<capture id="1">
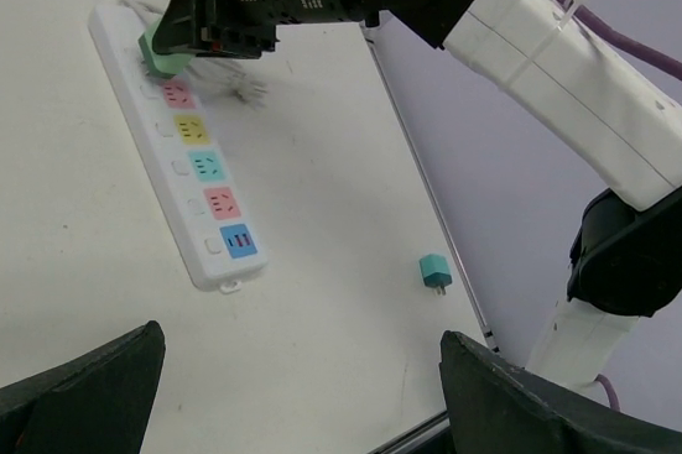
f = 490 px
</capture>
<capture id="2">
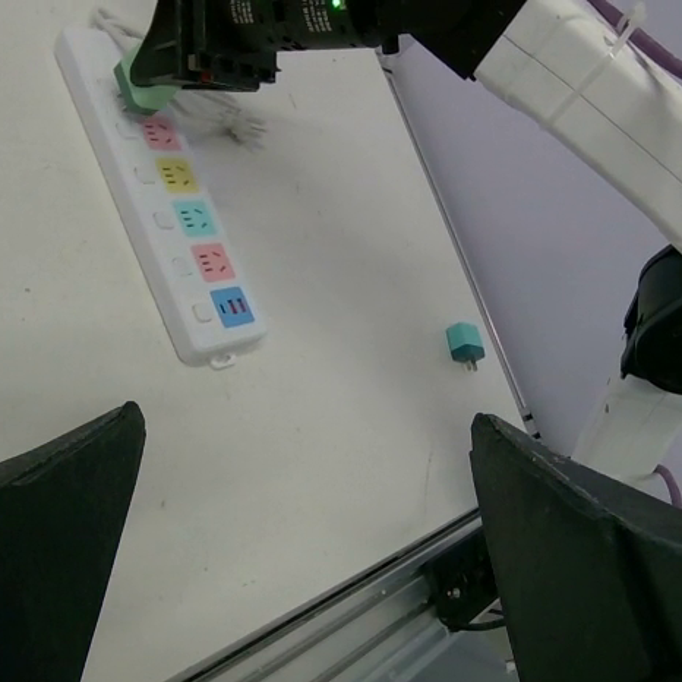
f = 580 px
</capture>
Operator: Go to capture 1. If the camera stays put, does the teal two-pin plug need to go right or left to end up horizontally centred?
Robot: Right
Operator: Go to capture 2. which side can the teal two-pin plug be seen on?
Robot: Left
